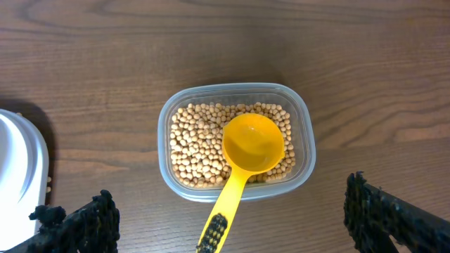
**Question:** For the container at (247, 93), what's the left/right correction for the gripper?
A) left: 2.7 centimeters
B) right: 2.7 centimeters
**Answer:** B

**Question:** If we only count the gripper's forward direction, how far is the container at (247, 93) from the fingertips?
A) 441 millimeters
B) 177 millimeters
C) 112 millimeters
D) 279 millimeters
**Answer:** B

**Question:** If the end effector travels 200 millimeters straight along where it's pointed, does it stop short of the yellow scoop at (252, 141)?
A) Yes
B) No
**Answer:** B

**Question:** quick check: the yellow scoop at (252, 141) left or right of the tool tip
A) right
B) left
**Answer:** A

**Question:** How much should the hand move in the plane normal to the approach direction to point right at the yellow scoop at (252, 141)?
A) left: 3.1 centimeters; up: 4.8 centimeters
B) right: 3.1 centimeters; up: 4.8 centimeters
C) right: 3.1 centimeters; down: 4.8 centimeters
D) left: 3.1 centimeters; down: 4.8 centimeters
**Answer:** C

